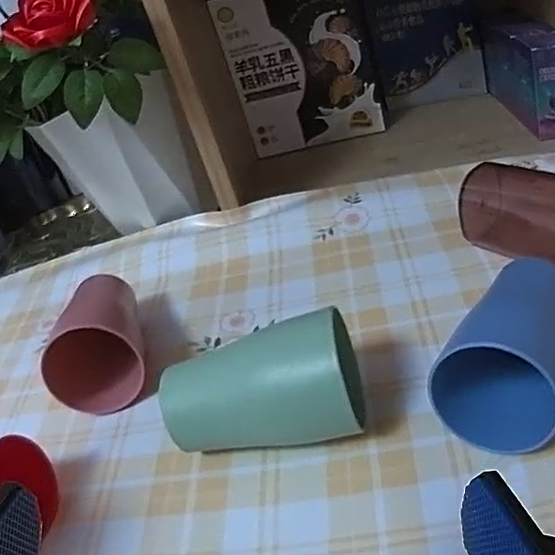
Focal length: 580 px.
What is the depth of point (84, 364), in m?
0.412
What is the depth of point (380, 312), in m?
0.396
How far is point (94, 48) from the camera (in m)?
0.420
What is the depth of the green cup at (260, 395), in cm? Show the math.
Actual span ≈ 6.0 cm
Opposite edges: (248, 337), (272, 447)
Span in the image = √((272 − 248)² + (447 − 337)²) = 113 px
Distance = focal length × actual span / span in the image = 580 × 6.0 / 113 = 30.8 cm
